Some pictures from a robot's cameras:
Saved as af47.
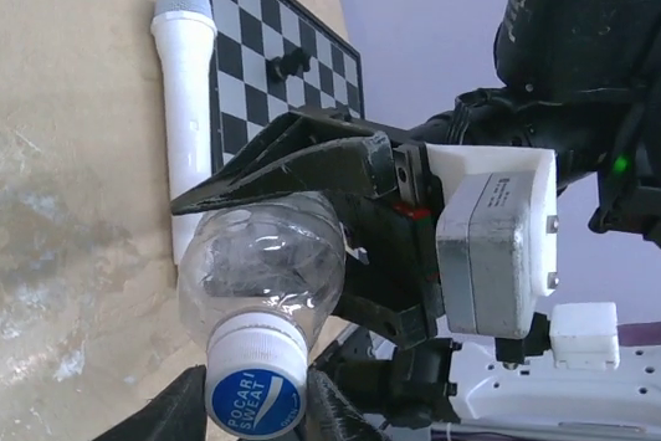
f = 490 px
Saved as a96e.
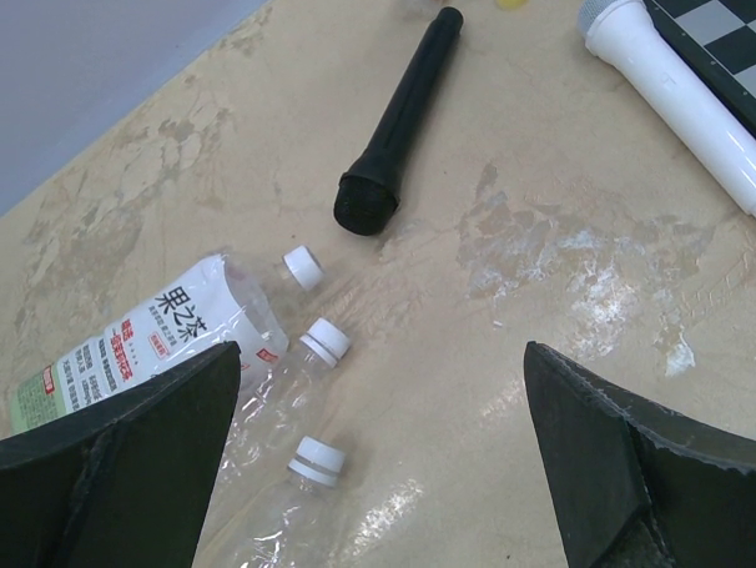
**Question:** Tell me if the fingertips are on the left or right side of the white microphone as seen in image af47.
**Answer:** Right

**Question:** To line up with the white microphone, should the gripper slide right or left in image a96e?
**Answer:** Right

